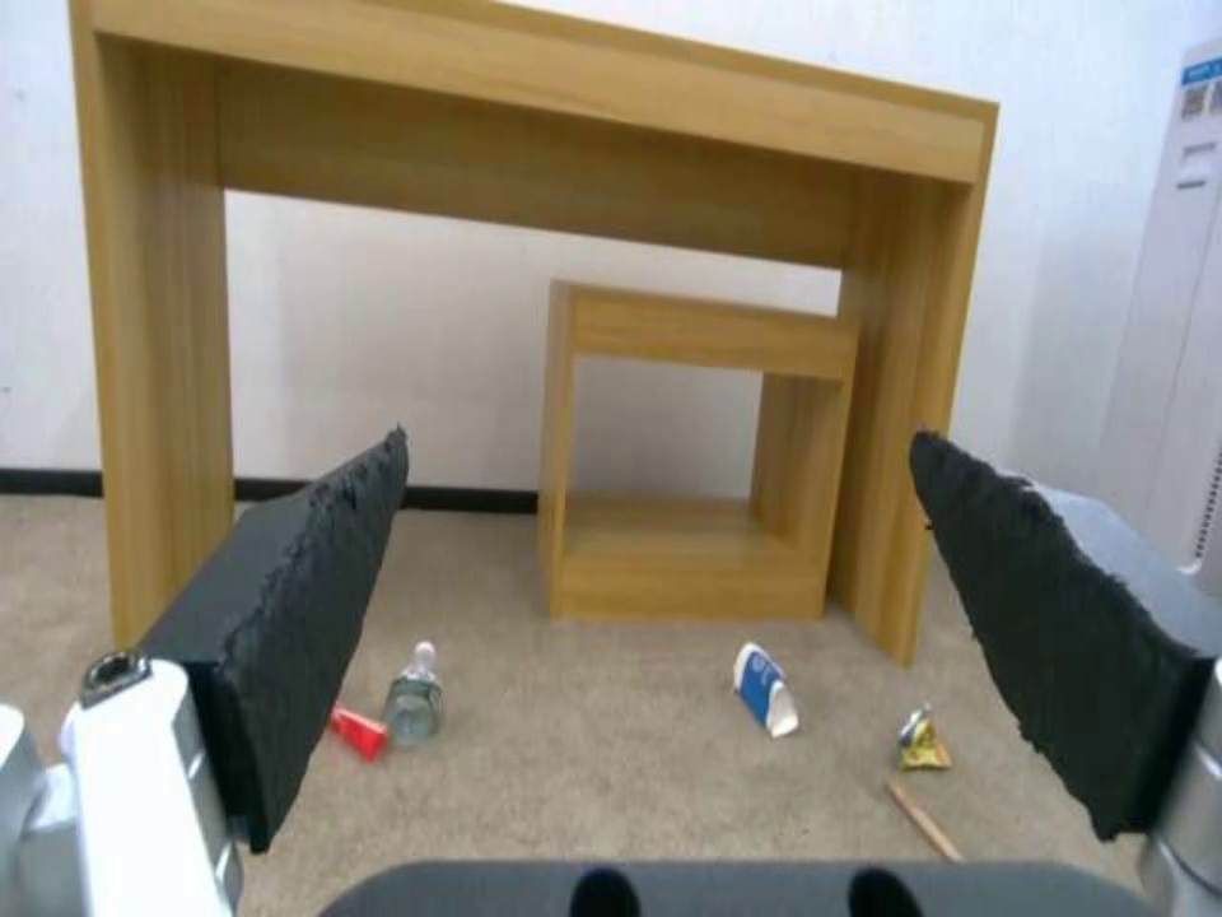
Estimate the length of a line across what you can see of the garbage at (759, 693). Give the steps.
Actual size ≈ 7.5 cm
Endpoints: (745, 704), (783, 677)
Apparent size = √((783 − 745)² + (704 − 677)²) = 47 px
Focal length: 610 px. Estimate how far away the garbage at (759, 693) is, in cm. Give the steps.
Distance from the camera = focal length × actual size ÷ apparent size = 610 × 7.5 ÷ 47 = 97.3 cm
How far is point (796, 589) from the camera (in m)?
1.26
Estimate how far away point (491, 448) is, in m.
1.58
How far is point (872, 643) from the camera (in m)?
1.22
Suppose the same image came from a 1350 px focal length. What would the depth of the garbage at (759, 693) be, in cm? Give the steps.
Distance from the camera = focal length × actual size ÷ apparent size = 1350 × 7.5 ÷ 47 = 215.4 cm
